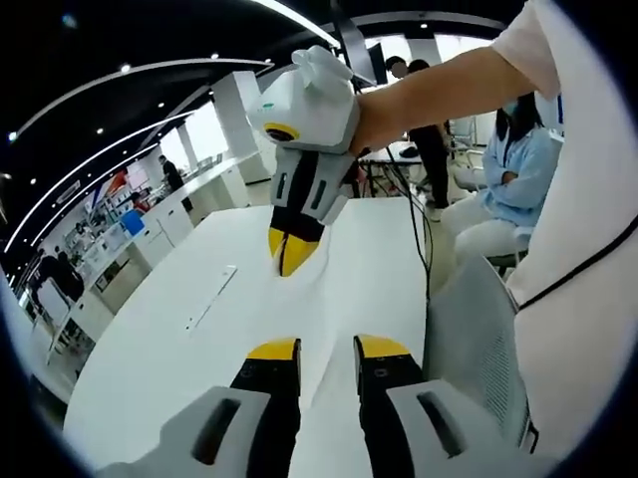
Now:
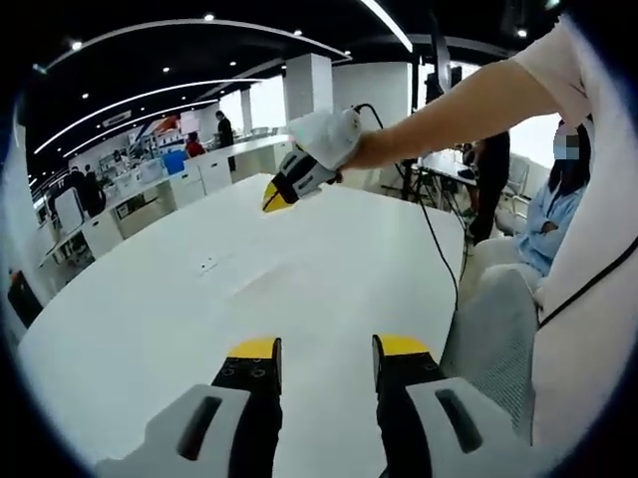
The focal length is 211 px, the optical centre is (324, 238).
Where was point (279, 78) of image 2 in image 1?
[210, 104]
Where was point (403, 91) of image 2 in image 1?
hidden
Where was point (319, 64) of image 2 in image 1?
[243, 79]
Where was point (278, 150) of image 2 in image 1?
[227, 178]
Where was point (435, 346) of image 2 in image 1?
[414, 344]
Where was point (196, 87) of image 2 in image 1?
[134, 137]
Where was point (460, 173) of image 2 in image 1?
[402, 154]
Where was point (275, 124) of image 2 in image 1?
[218, 151]
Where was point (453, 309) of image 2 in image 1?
[425, 301]
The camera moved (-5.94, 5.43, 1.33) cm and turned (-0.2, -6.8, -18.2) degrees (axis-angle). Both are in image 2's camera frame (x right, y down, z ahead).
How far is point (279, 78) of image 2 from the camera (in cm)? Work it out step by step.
Same point in image 1: (210, 104)
Lens distortion: too large to triangulate
Estimated depth: about 375.2 cm
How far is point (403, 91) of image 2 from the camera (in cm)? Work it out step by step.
Same point in image 1: hidden, so can't triangulate
Estimated depth: about 296.4 cm
